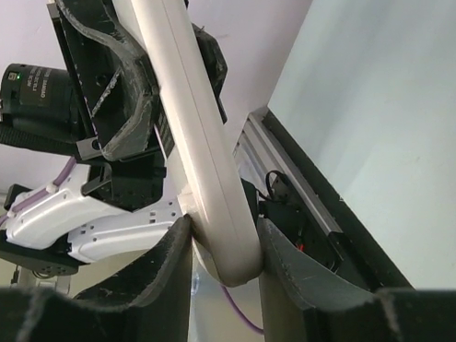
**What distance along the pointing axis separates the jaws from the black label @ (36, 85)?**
13.1 cm

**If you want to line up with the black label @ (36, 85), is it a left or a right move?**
left

